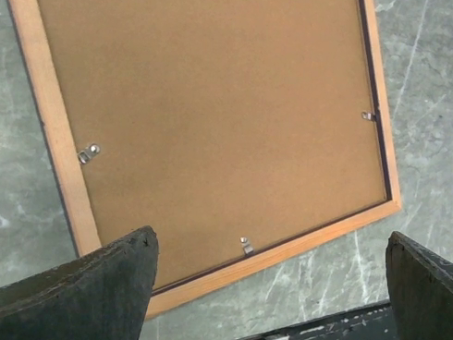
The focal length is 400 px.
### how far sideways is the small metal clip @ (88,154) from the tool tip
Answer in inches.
5.4 inches left

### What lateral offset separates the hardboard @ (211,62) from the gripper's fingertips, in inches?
2.4 inches left

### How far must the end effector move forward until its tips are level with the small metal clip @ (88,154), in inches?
4.6 inches

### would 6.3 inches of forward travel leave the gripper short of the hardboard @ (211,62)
Yes

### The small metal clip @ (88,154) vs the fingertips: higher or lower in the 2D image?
Higher

